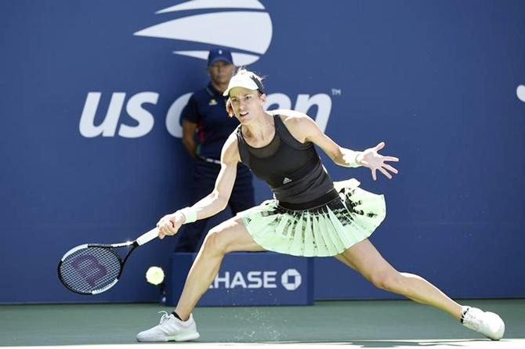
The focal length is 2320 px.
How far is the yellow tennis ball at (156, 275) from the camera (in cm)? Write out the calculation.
Opposite edges: (145, 275), (165, 275)
Actual span ≈ 13.4 cm
Apparent span = 165 − 145 = 20 px
Distance from the camera = focal length × actual span ÷ apparent span = 2320 × 13.4 ÷ 20 = 1554.4 cm
